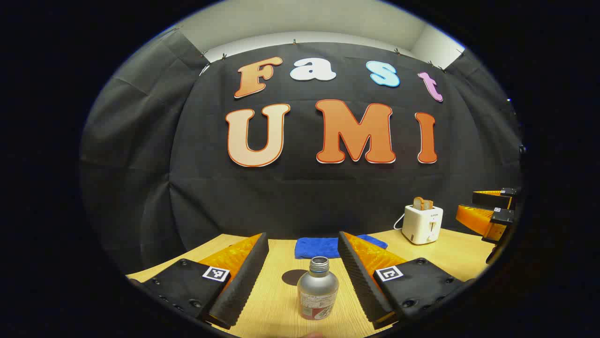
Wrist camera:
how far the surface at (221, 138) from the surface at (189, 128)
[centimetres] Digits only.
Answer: 23
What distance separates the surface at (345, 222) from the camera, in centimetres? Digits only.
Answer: 59
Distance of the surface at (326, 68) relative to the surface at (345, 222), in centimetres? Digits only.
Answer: 87
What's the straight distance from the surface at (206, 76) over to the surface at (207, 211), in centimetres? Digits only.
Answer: 89
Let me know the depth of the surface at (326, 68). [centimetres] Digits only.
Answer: 60
